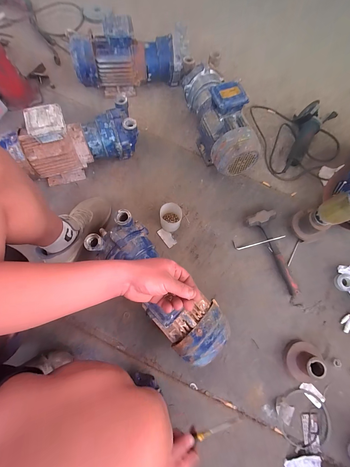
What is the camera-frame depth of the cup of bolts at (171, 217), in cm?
73.0
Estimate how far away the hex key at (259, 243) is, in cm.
74.9
